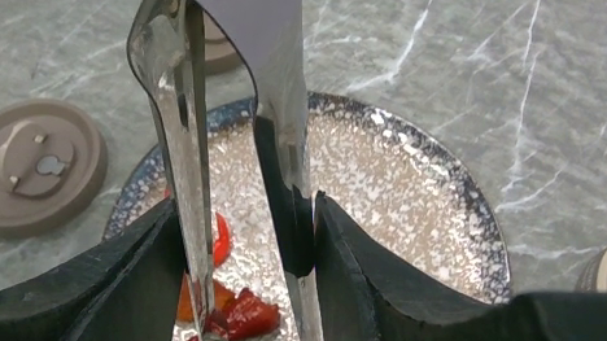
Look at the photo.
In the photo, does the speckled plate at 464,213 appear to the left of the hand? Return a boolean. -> false
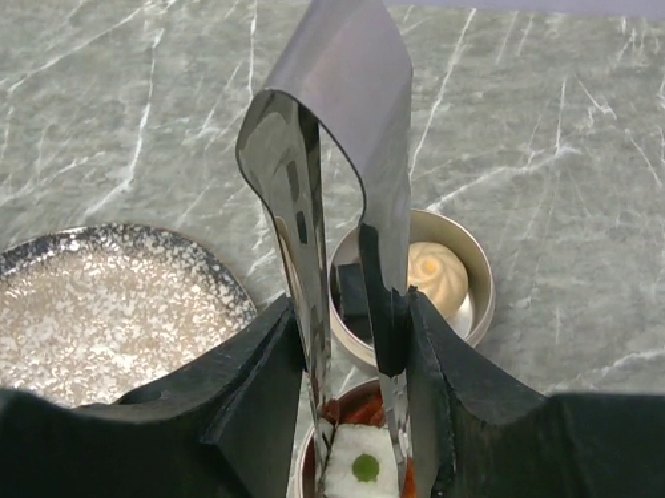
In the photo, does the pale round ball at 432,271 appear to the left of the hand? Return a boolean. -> false
